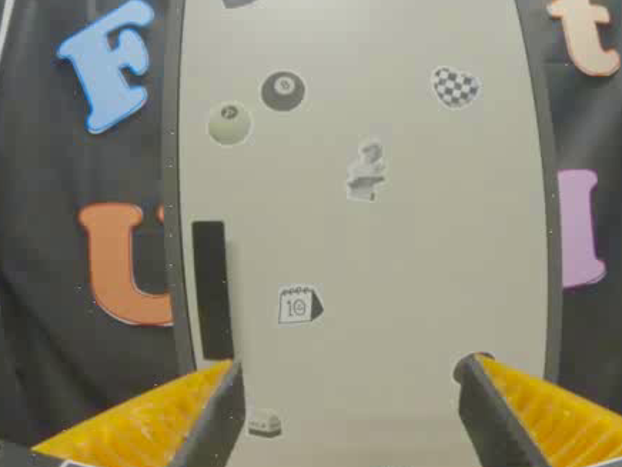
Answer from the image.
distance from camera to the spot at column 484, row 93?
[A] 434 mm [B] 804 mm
A
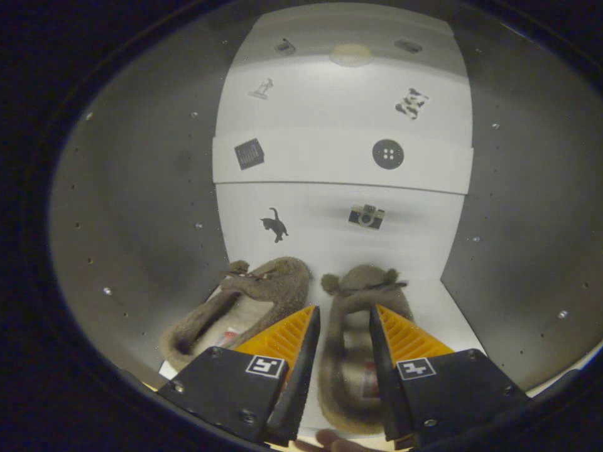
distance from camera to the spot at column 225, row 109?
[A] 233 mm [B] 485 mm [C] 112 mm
A
